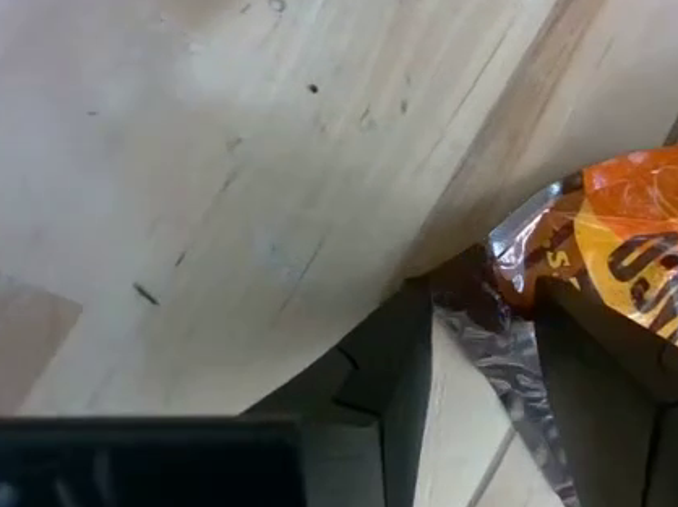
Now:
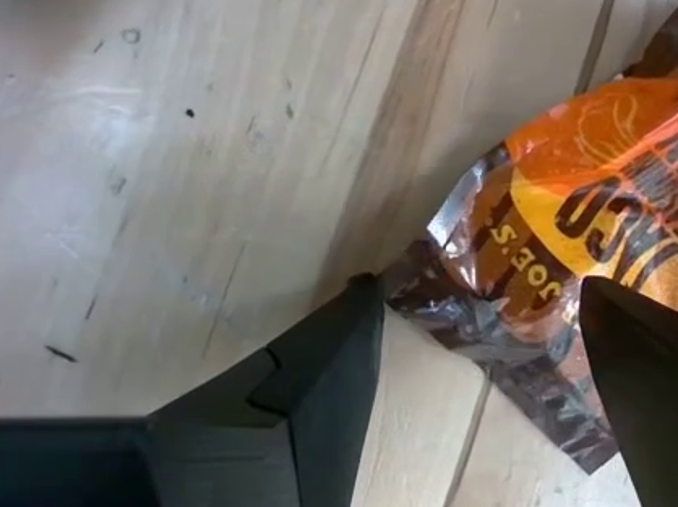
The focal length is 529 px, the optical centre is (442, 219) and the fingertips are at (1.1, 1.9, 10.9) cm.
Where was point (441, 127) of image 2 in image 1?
[539, 147]
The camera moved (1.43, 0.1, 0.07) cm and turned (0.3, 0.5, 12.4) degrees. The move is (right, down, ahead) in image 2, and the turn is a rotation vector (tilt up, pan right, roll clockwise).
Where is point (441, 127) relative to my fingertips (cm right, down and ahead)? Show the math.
In image 1: (539, 147)
Lens distortion: small
With the camera's turn undone = (539, 147) rotated by (-0.3, -0.5, -12.4) degrees = (517, 131)
Disparity in x = 517 − 441 = 76 px
Pixels from centre = 517 − 442 = 75 px
Depth = (focal length × move right − pixels from centre × move ahead) / disparity = (529 × 1.43 − 75 × 0.07) / 76 = (756.47 − 5.25) / 76 = 751.22 / 76 = 9.9 cm
Right of the camera = (x − centre x) × depth / focal length = (441 − 442) × 9.9 / 529 = 0.0 cm
Down from the camera = (y − centre y) × depth / focal length = (127 − 219) × 9.9 / 529 = -1.7 cm
Offset = (right, down, depth) − fingertips = (0.0, -1.7, 9.9) − (1.1, 1.9, 10.9) = (-1.1, -3.6, -1.0) cm
If I closed now, would that point be between the fingertips? no
